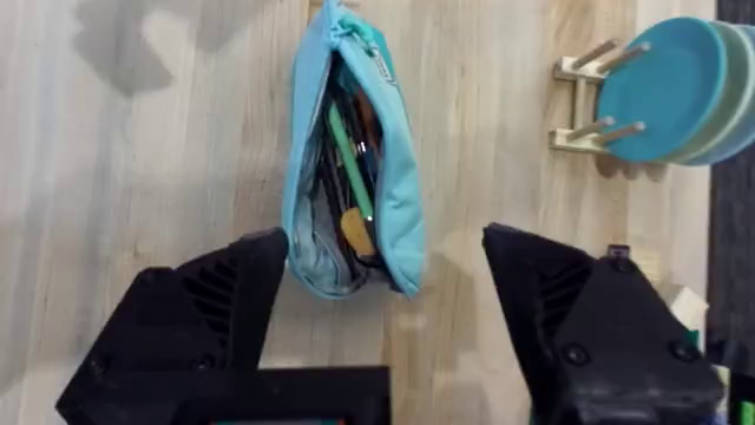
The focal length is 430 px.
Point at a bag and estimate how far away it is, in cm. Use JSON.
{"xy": [347, 89], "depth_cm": 34.8}
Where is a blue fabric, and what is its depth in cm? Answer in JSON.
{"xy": [339, 33], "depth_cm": 28.8}
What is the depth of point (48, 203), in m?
0.35
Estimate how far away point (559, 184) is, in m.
0.41
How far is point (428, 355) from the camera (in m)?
0.38
